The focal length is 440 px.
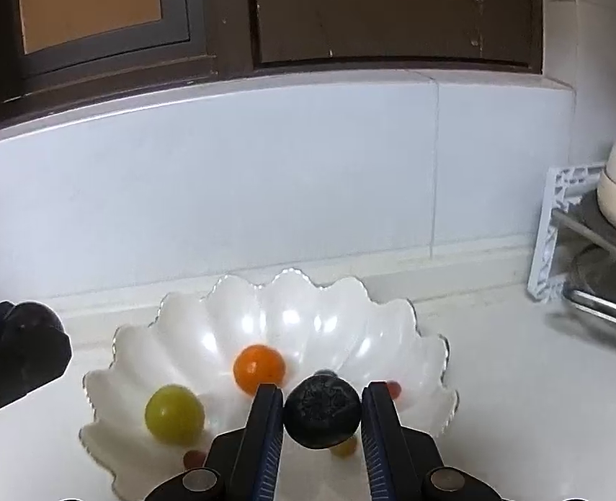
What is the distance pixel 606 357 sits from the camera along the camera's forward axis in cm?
38.2

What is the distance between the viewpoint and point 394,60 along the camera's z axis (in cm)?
46.1

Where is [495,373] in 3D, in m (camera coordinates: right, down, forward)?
(0.179, 0.115, 0.386)

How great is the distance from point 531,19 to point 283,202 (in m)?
0.39

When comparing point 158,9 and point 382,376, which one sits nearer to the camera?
point 382,376

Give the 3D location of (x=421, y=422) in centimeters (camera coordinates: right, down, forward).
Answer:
(8.0, 12.0, 29.0)

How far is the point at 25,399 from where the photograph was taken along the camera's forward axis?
38.3 cm

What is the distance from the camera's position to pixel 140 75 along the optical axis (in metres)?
0.48

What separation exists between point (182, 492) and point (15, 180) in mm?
435

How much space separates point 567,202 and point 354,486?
1.168ft

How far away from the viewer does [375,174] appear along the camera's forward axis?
0.45 metres

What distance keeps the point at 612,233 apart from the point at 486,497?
383 millimetres

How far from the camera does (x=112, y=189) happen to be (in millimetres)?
409

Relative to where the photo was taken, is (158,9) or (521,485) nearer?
(521,485)

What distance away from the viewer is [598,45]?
408 millimetres

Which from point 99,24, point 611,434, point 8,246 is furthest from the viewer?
point 99,24

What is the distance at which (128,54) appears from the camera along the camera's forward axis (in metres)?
0.48

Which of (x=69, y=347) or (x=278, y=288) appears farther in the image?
(x=278, y=288)

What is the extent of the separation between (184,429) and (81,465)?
4.32 inches

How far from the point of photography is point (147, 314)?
18.07 inches

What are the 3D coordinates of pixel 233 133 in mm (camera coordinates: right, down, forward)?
(-71, -111, 407)

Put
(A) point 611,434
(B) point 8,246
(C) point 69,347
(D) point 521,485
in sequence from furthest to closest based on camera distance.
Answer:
1. (B) point 8,246
2. (A) point 611,434
3. (D) point 521,485
4. (C) point 69,347

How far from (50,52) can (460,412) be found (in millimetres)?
617
